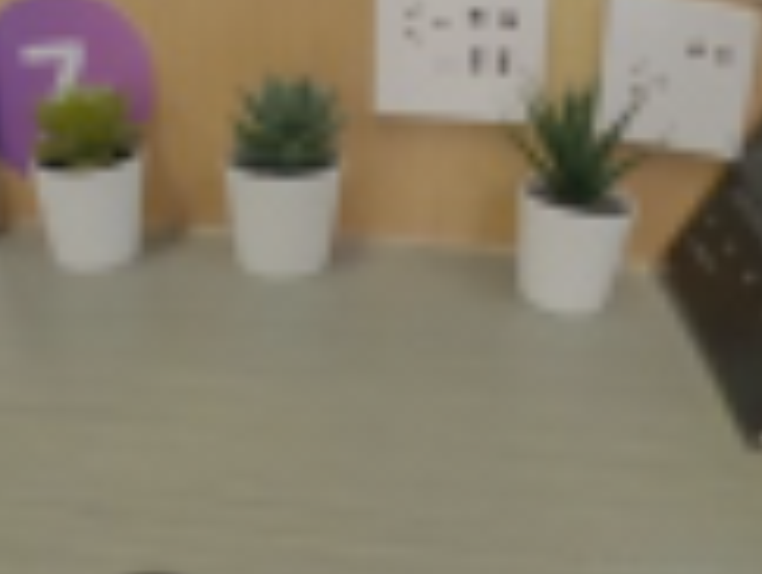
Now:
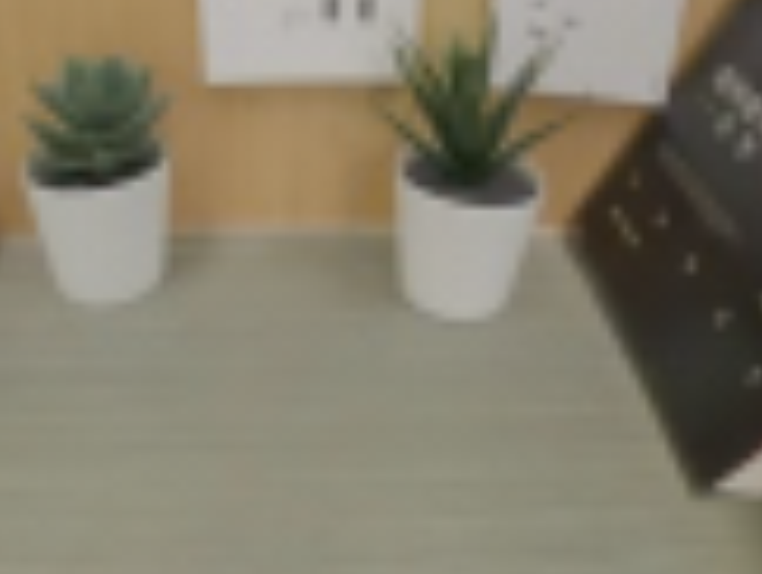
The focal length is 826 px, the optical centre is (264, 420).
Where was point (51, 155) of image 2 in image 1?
[247, 147]
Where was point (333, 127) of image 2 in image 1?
[471, 161]
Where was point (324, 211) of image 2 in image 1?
[459, 231]
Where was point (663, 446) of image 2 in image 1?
[724, 416]
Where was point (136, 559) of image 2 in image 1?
[298, 439]
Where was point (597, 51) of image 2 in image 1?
[682, 109]
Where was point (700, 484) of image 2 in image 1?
[750, 440]
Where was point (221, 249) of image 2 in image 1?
[372, 252]
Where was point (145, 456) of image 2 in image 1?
[308, 376]
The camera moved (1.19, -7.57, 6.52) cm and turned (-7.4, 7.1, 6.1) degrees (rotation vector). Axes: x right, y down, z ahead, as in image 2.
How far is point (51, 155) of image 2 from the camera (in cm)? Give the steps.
Match in image 1: (247, 147)
Lens distortion: too large to triangulate
Depth by eye: about 31.1 cm
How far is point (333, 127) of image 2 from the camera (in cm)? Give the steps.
Match in image 1: (471, 161)
Lens distortion: too large to triangulate
Depth by eye: about 34.6 cm
